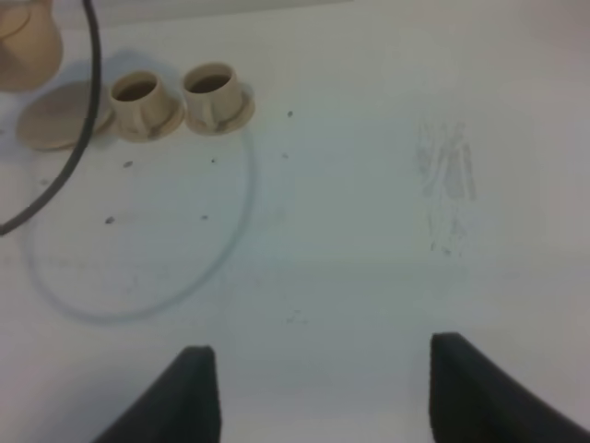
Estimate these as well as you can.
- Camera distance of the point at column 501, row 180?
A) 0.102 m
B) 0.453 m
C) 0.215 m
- B
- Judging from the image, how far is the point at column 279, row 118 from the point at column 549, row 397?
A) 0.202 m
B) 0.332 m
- B
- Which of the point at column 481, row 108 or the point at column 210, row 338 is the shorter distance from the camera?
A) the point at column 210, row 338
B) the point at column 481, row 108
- A
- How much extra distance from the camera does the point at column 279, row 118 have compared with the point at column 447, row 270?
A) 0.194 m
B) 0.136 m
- B
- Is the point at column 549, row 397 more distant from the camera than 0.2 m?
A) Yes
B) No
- A
